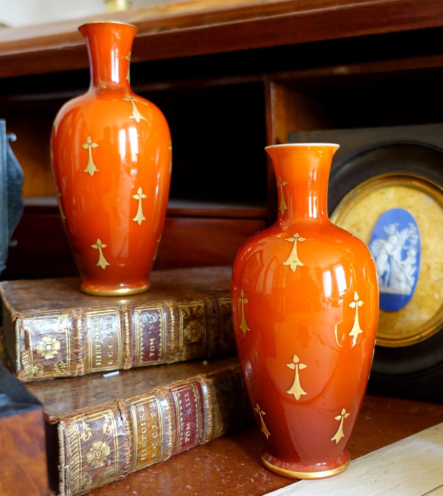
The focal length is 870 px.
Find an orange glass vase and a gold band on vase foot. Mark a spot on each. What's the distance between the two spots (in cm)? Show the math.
Orange glass vase: at (306, 322), depth ≈ 54.8 cm
Gold band on vase foot: at (305, 474), depth ≈ 57.6 cm
Gap in the image plane ≈ 10.3 cm
Depth gap = 57.6 - 54.8 = 2.8 cm
Straight-line distance = √(gap in the image plane² + depth gap²) = √(10.3² + 2.8²) = 10.7 cm
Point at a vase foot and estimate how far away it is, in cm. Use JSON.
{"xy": [304, 468], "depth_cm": 57.9}
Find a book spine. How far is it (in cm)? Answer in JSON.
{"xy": [119, 337], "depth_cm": 64.8}
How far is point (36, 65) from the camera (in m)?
0.798
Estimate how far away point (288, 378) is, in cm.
56.1
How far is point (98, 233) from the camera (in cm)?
67.7
